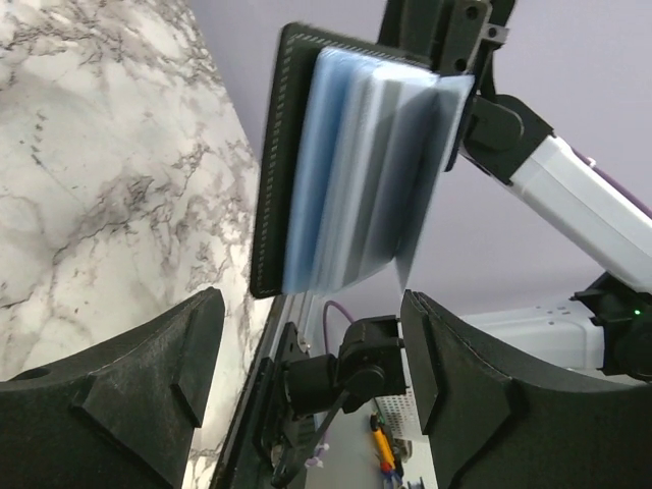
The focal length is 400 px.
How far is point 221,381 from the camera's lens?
0.352 m

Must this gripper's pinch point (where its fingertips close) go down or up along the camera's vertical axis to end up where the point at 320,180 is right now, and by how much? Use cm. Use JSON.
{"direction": "up", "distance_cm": 4.4}

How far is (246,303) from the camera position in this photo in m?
0.445

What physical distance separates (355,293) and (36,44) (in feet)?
1.963

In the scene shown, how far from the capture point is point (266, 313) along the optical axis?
49.4 centimetres

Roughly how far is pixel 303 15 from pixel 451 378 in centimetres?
60.4

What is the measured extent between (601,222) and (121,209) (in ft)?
1.285

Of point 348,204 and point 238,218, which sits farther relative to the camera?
point 238,218

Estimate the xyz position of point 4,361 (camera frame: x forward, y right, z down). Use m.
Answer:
(0.184, -0.151, 0.052)

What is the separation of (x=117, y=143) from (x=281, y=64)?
0.782ft

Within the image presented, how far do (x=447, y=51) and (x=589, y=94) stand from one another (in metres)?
0.468

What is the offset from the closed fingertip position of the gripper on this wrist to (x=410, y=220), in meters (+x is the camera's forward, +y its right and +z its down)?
(0.033, 0.043, -0.032)

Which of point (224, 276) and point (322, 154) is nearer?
point (322, 154)

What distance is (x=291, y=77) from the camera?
129 mm

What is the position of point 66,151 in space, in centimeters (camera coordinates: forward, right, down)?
(25.6, -17.1, -6.4)

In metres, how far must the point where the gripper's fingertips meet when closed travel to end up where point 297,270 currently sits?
0.015

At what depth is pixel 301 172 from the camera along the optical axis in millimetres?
141

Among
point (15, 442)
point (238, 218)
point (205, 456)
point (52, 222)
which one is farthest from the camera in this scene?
point (238, 218)

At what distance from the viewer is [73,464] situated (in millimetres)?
66

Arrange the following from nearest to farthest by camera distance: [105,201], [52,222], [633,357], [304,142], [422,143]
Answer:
[304,142], [422,143], [52,222], [105,201], [633,357]

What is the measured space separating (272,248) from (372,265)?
0.172ft

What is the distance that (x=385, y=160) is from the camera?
0.157m

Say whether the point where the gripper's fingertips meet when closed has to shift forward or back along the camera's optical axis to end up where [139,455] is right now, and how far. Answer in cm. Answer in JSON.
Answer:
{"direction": "back", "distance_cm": 6.3}

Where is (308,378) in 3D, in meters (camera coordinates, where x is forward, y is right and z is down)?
(0.439, -0.023, 0.142)

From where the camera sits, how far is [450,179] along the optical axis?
64.3 centimetres

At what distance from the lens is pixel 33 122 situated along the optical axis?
237 mm

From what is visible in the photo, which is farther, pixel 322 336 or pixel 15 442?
pixel 322 336
